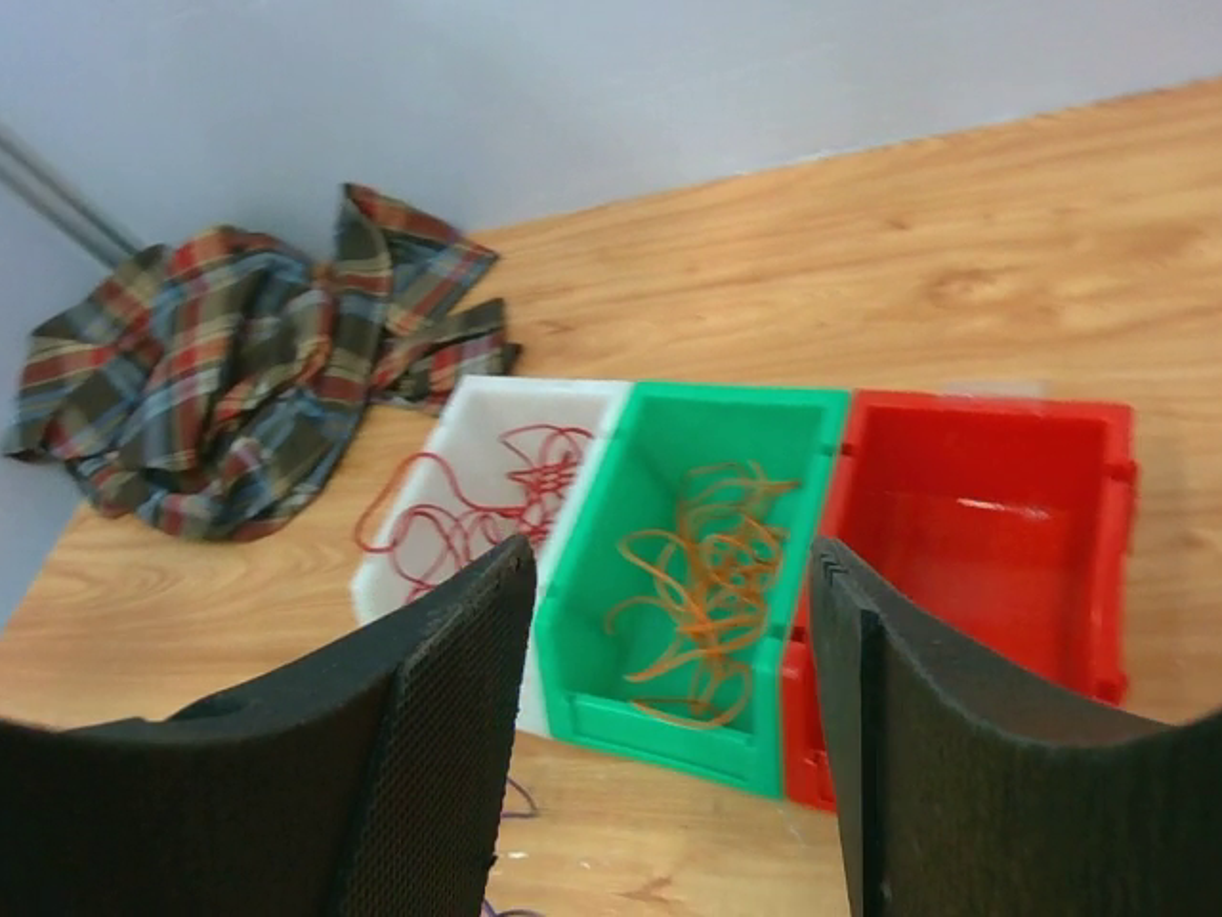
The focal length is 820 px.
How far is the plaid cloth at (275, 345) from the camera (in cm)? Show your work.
Real size: about 37.7 cm
Edges: (77, 480), (450, 227)
Size in pixels = sqrt((450 - 77)^2 + (480 - 227)^2) = 451 px
Depth = focal length * real size / size in pixels = 820 * 37.7 / 451 = 68.5 cm
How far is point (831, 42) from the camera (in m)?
0.547
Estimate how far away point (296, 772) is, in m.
0.062
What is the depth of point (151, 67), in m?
0.636
